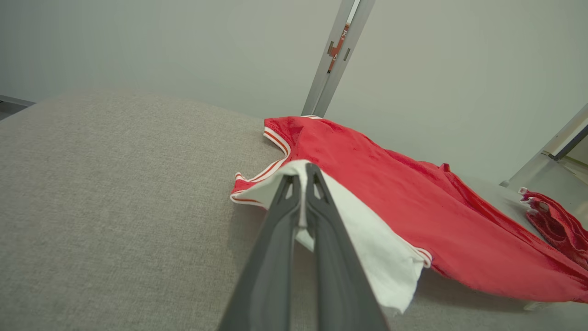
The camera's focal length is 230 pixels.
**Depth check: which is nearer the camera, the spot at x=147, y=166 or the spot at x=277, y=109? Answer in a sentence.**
In the depth comparison of the spot at x=147, y=166 and the spot at x=277, y=109, the closer one is the spot at x=147, y=166.

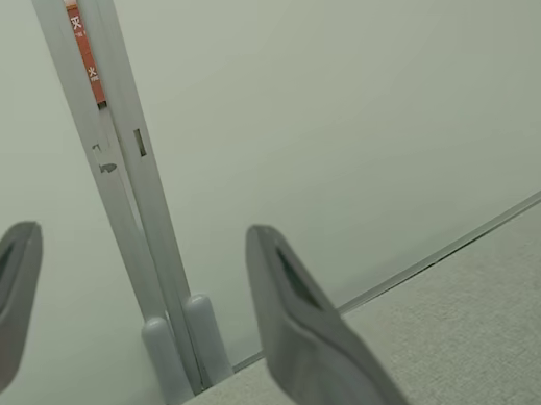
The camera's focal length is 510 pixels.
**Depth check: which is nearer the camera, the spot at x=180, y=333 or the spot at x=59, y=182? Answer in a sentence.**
In the depth comparison of the spot at x=180, y=333 and the spot at x=59, y=182, the closer one is the spot at x=59, y=182.

